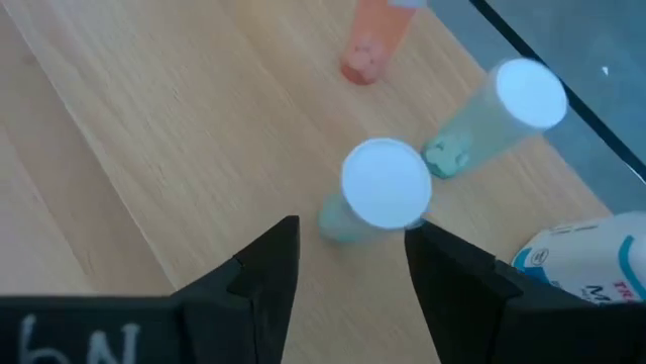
Sliding the orange bottle at (382, 19) straight sideways in the image until it meets the round white cap at (530, 91), which direction would it travel: left or right? Right
If the image is revealed gradually from the bottom up, which of the orange bottle at (382, 19) or the round white cap at (530, 91) appears first? The round white cap
Scanning the image like a line of English text, which would you come to first, the orange bottle at (382, 19) or the white bottle at (583, 257)? The orange bottle
